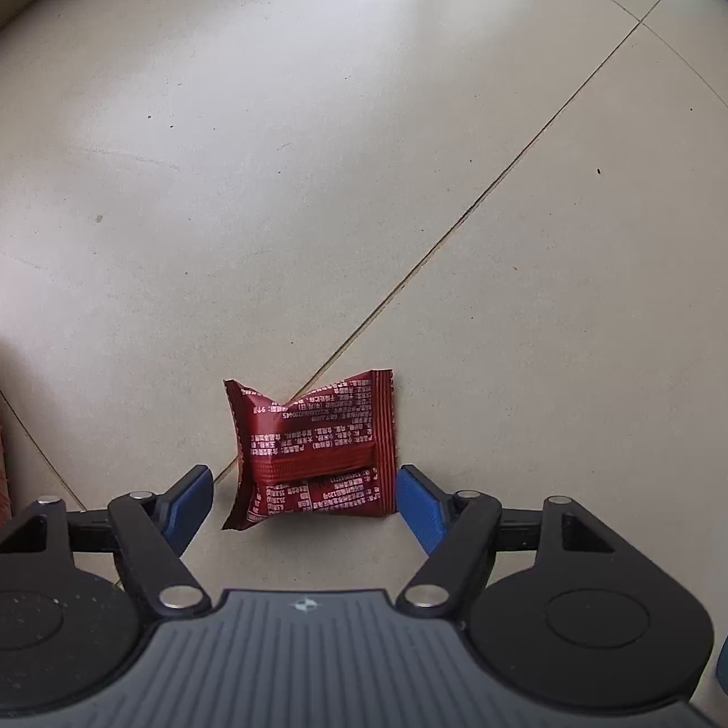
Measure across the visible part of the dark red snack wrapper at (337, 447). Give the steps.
Actual size ≈ 6.3 cm
Opposite edges: (238, 455), (395, 443)
Size in pixels = √((395 - 238)² + (455 - 443)²) = 157 px
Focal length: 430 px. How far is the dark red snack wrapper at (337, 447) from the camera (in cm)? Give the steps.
Depth = focal length · actual size / size in pixels = 430 · 6.3 / 157 = 17.3 cm
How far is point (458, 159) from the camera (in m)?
0.185
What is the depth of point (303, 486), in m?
0.164
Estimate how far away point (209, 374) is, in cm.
18.0
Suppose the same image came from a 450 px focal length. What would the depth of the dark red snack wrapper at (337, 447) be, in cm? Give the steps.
Depth = focal length · actual size / size in pixels = 450 · 6.3 / 157 = 18.1 cm
